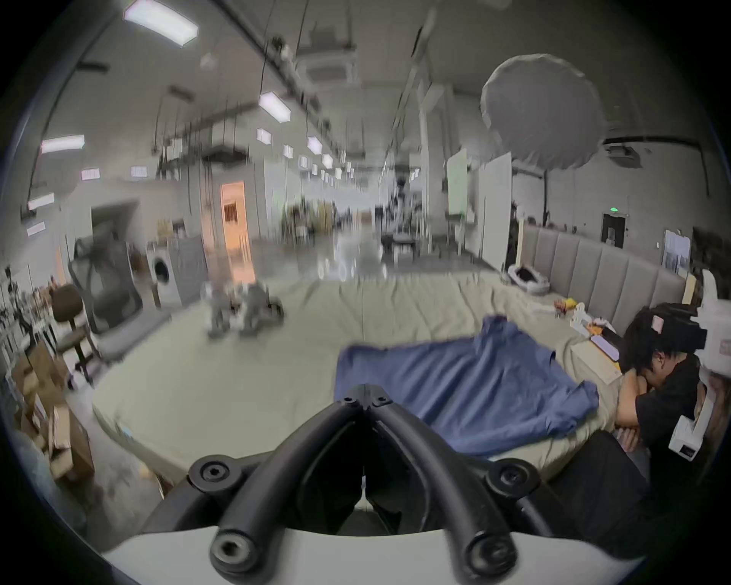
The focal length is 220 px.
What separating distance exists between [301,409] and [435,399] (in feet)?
0.917

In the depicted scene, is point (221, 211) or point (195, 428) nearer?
point (195, 428)

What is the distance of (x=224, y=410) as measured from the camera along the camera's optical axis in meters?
0.372

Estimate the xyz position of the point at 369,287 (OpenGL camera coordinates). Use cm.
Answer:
(2.1, 3.1, -107.7)

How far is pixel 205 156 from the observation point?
174.65 inches

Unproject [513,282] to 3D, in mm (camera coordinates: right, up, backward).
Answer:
(869, 65, -1079)

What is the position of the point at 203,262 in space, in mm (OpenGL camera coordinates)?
(-2036, 389, -2219)

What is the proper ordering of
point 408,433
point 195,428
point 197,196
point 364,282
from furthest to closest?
point 197,196 > point 364,282 > point 195,428 > point 408,433

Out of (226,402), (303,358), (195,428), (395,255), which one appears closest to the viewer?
(195,428)

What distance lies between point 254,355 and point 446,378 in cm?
52.8

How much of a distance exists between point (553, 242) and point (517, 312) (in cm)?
57.2

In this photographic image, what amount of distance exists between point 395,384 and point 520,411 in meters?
0.295

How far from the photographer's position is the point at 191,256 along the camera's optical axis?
1998 millimetres

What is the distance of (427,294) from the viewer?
0.965 meters

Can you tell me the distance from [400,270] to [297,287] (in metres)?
2.356

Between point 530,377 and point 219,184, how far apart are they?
8.553m

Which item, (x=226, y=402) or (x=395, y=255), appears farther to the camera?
(x=395, y=255)

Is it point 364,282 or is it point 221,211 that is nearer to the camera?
point 364,282

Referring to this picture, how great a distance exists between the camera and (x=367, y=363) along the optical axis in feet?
1.728

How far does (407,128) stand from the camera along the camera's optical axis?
232.01 inches

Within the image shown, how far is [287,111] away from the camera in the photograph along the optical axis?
3.470 metres

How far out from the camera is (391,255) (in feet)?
13.641

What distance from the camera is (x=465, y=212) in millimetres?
3624
